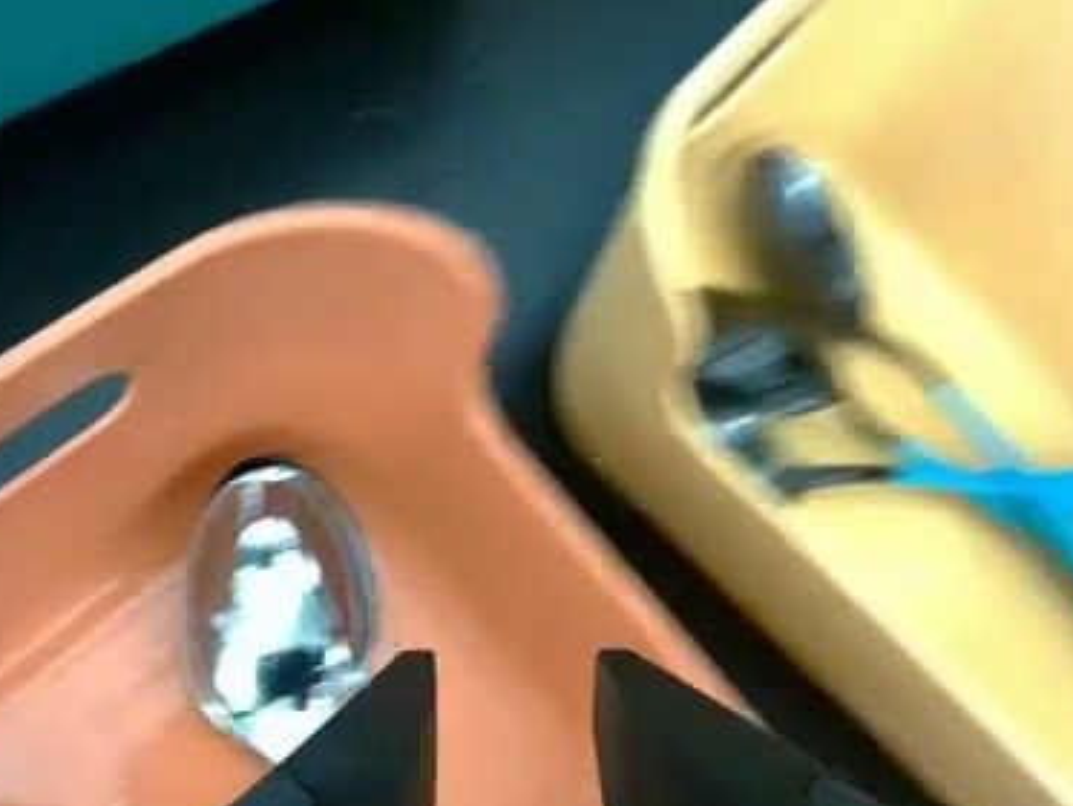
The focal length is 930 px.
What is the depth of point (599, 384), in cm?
18.4
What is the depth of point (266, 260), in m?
0.13
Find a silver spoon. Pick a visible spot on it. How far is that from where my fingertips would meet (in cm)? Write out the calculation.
Where the fingertips would meet: pixel (511, 687), depth ≈ 11.0 cm
Silver spoon: pixel (274, 608), depth ≈ 17.1 cm
Forward = object depth - fingertip depth = 17.1 - 11.0 = 6.1 cm
Right of the fingertips ≈ -3.8 cm
Down from the fingertips ≈ -0.4 cm
Distance = sqrt(forward^2 + right^2 + down^2) = sqrt(6.1^2 + (-3.8)^2 + (-0.4)^2) = 7.2 cm
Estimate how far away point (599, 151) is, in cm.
25.0
